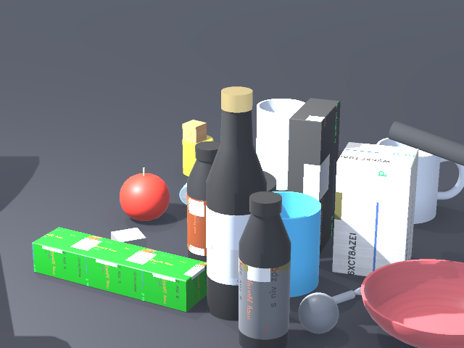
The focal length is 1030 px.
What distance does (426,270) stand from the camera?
1.067 m

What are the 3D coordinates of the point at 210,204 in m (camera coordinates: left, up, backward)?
(0.021, -0.030, -1.000)

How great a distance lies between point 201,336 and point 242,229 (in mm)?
112

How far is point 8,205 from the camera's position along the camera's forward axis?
1.310 metres

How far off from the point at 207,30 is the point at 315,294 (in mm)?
1324

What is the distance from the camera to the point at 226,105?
969 millimetres

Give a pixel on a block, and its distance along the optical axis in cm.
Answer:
[194, 131], 138.0 cm

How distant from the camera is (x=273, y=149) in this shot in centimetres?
134.4

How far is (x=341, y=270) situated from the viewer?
112.8 centimetres

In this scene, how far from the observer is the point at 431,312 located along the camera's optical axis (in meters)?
1.038

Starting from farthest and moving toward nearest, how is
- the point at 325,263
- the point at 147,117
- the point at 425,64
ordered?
the point at 425,64 > the point at 147,117 > the point at 325,263

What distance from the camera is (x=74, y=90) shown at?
1804 millimetres

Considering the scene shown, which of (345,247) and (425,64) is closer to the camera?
(345,247)

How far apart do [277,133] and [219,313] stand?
1.200 feet

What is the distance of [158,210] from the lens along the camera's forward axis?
48.94 inches

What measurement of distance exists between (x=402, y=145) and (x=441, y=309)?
310mm

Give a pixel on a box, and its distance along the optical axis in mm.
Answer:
(373, 207), 1092 mm

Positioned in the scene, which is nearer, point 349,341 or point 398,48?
point 349,341

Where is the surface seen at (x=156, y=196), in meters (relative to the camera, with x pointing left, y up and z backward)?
(0.090, -0.027, -1.236)
